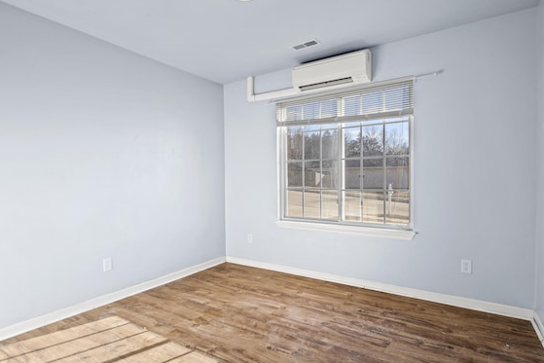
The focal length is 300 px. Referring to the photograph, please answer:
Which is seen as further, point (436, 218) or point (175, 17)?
point (436, 218)

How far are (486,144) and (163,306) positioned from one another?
131 inches

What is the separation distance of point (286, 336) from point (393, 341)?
2.62 feet

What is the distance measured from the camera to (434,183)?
299 cm

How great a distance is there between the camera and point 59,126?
2600 mm

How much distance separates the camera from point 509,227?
2683 millimetres

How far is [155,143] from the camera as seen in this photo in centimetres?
346

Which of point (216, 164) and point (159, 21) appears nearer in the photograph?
point (159, 21)

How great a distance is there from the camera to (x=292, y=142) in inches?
155

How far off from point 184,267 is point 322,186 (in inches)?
79.1

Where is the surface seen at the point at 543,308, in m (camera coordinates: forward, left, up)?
(2.35, -2.02, -0.95)

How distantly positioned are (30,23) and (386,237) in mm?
3783

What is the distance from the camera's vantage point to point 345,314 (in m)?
2.74

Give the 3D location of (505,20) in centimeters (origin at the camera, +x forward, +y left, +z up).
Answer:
(264, -196, 135)

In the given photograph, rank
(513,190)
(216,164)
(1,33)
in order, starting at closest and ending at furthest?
(1,33) → (513,190) → (216,164)

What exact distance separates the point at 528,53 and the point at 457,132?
777mm

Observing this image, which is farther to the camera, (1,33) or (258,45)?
(258,45)

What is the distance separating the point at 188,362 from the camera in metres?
2.02

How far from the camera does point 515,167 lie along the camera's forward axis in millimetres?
2645

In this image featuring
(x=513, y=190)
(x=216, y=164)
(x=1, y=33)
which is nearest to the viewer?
(x=1, y=33)

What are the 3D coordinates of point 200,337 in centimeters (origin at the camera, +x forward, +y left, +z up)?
(235, 56, -122)

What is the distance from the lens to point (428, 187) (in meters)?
3.02

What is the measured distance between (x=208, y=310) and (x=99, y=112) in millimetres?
2187
